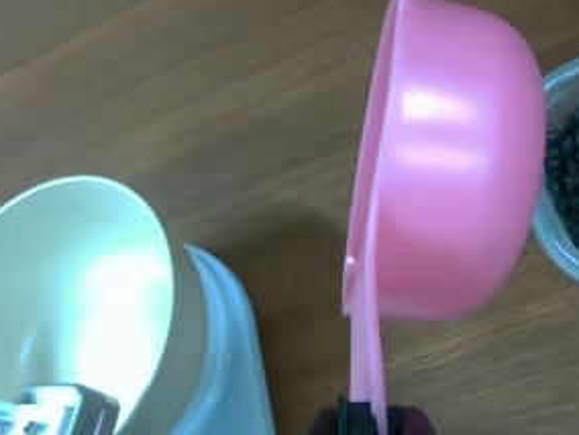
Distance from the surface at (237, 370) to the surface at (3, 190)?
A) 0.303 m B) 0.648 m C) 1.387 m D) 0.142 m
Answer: A)
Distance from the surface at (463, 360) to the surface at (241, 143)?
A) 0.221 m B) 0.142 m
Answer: A)
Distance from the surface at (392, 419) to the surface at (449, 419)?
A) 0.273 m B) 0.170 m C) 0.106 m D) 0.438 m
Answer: A)
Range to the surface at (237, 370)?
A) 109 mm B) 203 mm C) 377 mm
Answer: C)
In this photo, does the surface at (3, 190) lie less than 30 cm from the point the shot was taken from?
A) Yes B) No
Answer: B)
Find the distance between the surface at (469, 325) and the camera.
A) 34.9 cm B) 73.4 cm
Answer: A)
